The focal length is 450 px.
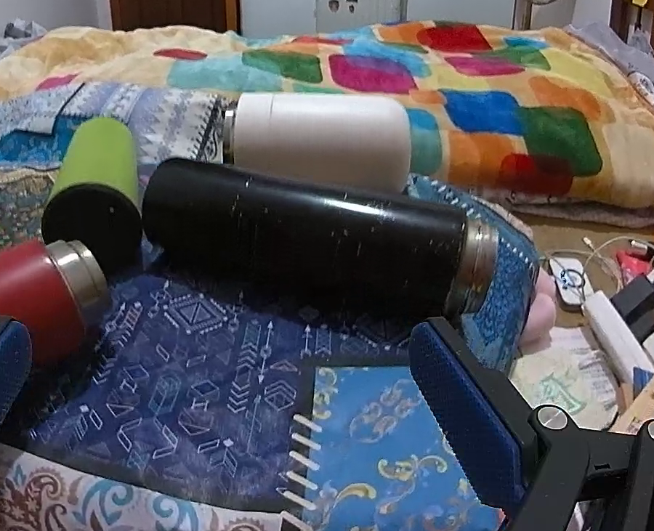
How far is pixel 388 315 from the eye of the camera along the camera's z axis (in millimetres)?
261

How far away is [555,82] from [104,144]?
0.866 metres

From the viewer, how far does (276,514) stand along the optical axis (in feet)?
0.525

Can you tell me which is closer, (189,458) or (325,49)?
(189,458)

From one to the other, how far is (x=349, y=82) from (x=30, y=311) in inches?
27.20

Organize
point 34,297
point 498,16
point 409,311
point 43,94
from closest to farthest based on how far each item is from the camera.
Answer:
point 34,297 < point 409,311 < point 43,94 < point 498,16

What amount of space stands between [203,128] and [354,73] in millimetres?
329

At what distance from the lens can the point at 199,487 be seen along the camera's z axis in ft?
0.537

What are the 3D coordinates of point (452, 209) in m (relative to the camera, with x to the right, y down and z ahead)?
(0.070, -0.028, 0.239)

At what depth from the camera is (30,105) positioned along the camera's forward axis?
0.572 metres

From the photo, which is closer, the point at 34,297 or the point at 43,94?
the point at 34,297

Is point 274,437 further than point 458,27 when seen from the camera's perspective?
No

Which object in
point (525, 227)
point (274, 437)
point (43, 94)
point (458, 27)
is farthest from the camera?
point (458, 27)

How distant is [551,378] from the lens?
17.40 inches

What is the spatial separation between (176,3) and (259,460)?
2929 millimetres

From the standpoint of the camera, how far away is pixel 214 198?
24.7 cm

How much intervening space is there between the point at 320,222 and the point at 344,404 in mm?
94

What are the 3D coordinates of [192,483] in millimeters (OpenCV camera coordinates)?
(-50, 92, 165)

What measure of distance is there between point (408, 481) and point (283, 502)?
2.09 inches

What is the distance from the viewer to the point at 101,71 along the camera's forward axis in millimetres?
621

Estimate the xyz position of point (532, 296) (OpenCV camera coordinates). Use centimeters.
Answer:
(23.6, 4.1, 47.5)

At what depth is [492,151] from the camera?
669 millimetres

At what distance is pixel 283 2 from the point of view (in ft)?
6.245
